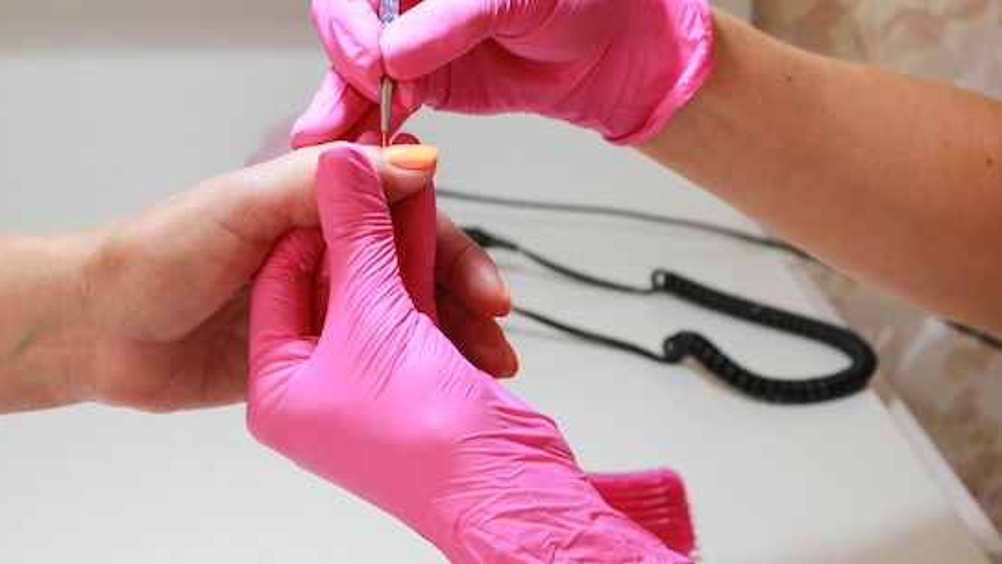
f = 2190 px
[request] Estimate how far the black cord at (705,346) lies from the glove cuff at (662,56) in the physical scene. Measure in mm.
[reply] ~191 mm.
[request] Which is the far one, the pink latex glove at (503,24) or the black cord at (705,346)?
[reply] The black cord.
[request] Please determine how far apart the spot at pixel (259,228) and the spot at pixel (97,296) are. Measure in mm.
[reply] ~88 mm.
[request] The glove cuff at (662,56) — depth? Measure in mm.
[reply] ~999 mm.
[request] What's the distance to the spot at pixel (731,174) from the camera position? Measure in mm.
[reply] ~1014 mm.
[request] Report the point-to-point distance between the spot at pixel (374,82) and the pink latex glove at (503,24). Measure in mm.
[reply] ~64 mm.
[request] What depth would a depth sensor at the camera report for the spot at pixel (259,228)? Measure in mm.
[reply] ~900 mm.
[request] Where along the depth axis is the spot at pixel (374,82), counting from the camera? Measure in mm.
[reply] ~902 mm.
